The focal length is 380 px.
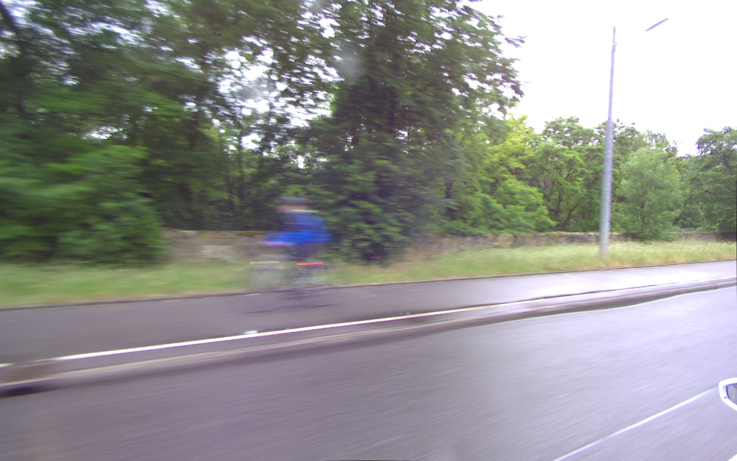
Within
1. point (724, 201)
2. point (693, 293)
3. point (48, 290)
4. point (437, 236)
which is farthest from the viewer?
point (724, 201)

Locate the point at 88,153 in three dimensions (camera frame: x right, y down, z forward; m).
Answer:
(-7.06, -1.92, 9.43)

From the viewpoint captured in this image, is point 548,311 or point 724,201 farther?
point 724,201

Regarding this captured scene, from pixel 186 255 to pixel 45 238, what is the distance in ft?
10.8

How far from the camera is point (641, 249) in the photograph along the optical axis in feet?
56.3

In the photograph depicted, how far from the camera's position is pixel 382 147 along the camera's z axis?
1190cm

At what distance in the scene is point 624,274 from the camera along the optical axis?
456 inches

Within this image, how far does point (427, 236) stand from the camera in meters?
16.0

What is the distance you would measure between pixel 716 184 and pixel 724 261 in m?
20.6

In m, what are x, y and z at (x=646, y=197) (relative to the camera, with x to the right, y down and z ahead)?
(16.97, -2.10, 23.33)

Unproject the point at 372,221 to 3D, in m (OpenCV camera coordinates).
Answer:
(0.04, -0.33, 11.47)

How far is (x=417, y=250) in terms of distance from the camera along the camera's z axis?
1564 centimetres

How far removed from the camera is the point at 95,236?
8889 mm

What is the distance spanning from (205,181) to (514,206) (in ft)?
46.7

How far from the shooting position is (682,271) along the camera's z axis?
13304 millimetres

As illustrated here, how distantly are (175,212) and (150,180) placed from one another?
4.17 ft

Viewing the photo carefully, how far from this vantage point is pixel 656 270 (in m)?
12.9

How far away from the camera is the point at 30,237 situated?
29.3ft

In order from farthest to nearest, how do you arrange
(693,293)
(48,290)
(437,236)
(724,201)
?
1. (724,201)
2. (437,236)
3. (693,293)
4. (48,290)

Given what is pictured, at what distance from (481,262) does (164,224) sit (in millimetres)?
10513

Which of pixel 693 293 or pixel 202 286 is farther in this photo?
pixel 693 293

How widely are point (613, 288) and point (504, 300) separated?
146 inches

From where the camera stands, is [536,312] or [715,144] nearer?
[536,312]
